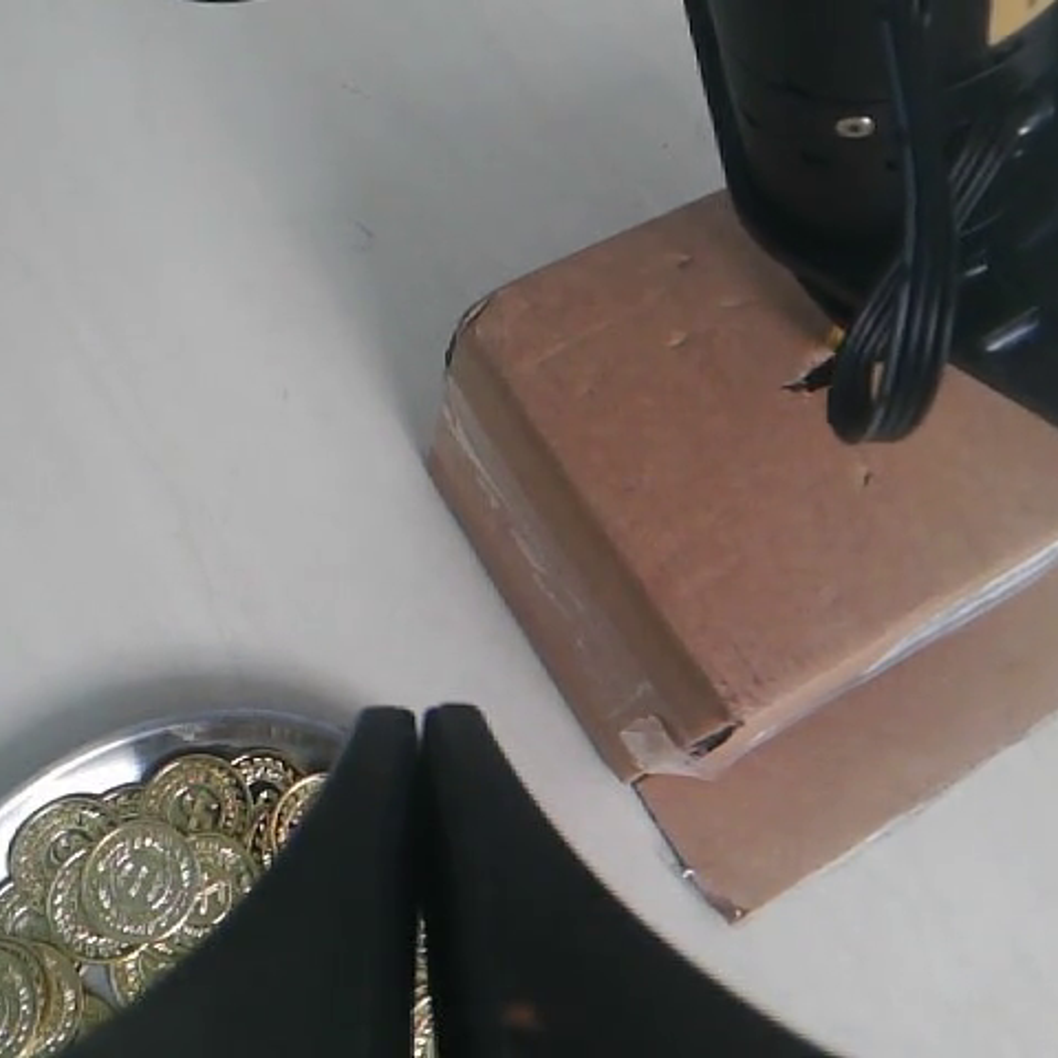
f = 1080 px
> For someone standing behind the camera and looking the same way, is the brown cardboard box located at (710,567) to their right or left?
Right
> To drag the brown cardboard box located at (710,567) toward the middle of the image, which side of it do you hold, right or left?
Left
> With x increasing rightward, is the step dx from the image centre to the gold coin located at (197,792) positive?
No
